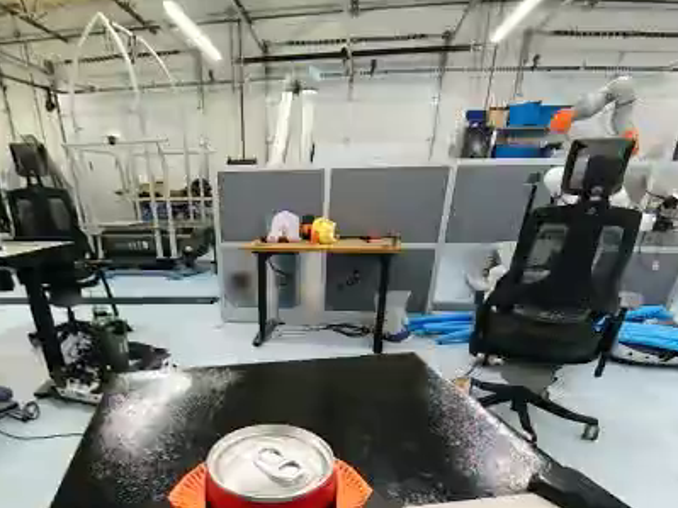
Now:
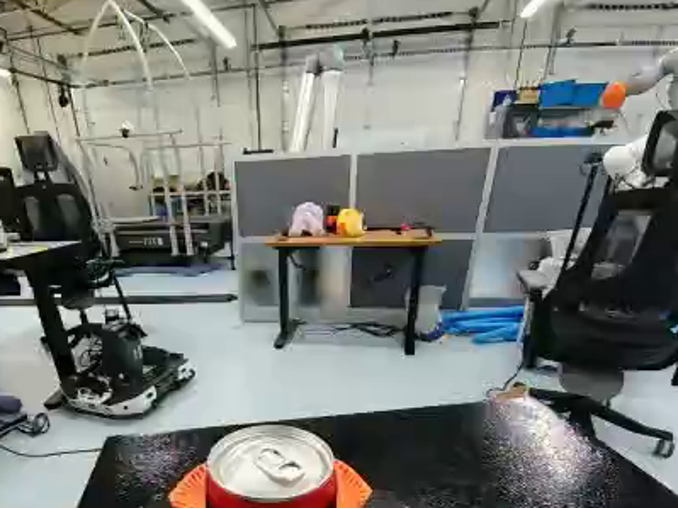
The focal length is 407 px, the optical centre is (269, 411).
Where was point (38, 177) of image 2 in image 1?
[30, 181]
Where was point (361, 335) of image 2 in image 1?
[334, 335]
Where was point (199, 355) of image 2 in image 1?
[182, 351]
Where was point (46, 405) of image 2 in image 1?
[36, 394]
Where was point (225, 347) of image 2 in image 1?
[207, 344]
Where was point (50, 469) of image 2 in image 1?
[40, 450]
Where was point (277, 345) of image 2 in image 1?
[256, 343]
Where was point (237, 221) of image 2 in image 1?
[219, 227]
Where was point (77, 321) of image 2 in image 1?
[64, 319]
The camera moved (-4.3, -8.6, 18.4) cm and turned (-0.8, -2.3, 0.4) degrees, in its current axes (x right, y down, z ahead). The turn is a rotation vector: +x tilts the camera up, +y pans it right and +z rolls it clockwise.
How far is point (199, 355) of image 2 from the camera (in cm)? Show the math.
Match in image 1: (182, 351)
Lens distortion: small
Corrected for the turn = (182, 351) rotated by (0.8, 2.3, -0.4) degrees = (198, 346)
Disparity in y = 346 − 355 = -9 px, too small to triangulate
Estimated depth ≈ 281.6 cm
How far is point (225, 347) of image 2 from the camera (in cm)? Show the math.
Match in image 1: (207, 344)
Lens distortion: small
Corrected for the turn = (207, 344) rotated by (0.8, 2.3, -0.4) degrees = (223, 339)
Disparity in y = 339 − 347 = -8 px, too small to triangulate
Estimated depth ≈ 294.7 cm
